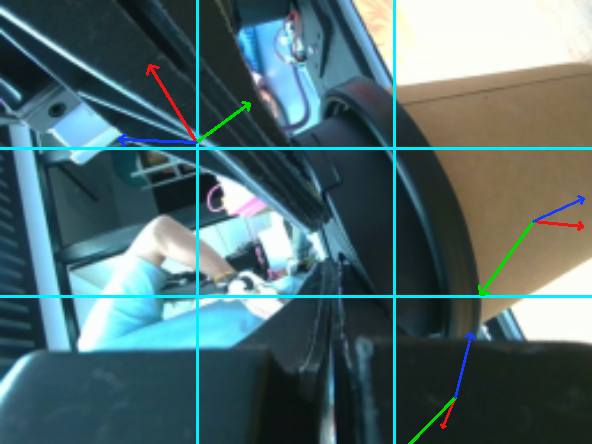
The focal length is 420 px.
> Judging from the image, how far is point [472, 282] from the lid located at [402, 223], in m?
About 0.021 meters.
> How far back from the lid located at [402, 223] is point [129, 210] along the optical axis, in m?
About 5.058 meters.
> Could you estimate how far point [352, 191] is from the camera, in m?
About 0.102 meters.
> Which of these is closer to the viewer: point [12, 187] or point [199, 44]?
Point [199, 44].
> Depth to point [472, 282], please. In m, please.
About 0.096 meters.
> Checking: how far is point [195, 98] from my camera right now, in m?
About 0.105 meters.
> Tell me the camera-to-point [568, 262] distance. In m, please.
About 0.113 meters.
